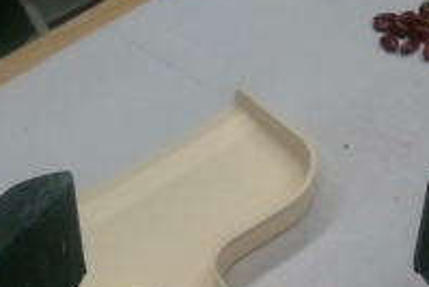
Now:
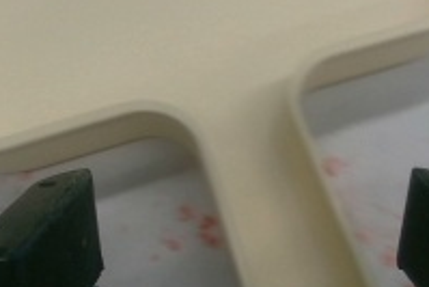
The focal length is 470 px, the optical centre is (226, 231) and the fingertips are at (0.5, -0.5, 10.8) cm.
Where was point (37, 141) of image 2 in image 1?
out of view
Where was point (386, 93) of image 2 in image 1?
[280, 249]
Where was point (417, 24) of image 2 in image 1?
[281, 204]
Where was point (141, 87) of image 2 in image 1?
out of view
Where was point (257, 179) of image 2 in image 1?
out of view
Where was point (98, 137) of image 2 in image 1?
out of view
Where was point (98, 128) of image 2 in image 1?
out of view
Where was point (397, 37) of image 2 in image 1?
[271, 217]
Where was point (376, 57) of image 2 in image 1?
[265, 231]
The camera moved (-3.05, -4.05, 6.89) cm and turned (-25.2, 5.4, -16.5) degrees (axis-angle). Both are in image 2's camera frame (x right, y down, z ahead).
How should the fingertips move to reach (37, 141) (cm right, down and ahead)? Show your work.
Same point in image 1: out of view, so can't triangulate
Depth ≈ 11.7 cm
Right of the camera = (x − centre x) × depth ÷ focal length = (37 − 226) × 11.7 ÷ 470 = -4.7 cm
Down from the camera = (y − centre y) × depth ÷ focal length = (141 − 231) × 11.7 ÷ 470 = -2.2 cm
Offset = (right, down, depth) − fingertips = (-4.7, -2.2, 11.7) − (0.5, -0.5, 10.8) = (-5.2, -1.7, 0.9) cm
Between the fingers? no
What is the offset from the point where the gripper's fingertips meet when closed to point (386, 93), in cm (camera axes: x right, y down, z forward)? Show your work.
Same point in image 1: (280, 249)
Lens distortion: small
Without the rotation = (280, 249) rotated by (25.2, -5.4, 16.5) degrees = (261, 45)
Disparity in x = 261 − 386 = -125 px
Pixels from centre = 261 − 226 = 35 px
Depth = (focal length × move right − pixels from centre × move ahead) ÷ disparity = (470 × (-3.05) − 35 × 6.89) ÷ (-125) = (-1433.5 − 241.15) ÷ (-125) = -1674.65 ÷ (-125) = 13.4 cm
Right of the camera = (x − centre x) × depth ÷ focal length = (386 − 226) × 13.4 ÷ 470 = 4.6 cm
Down from the camera = (y − centre y) × depth ÷ focal length = (93 − 231) × 13.4 ÷ 470 = -3.9 cm
Offset = (right, down, depth) − fingertips = (4.6, -3.9, 13.4) − (0.5, -0.5, 10.8) = (4.1, -3.4, 2.6) cm
Between the fingers? no
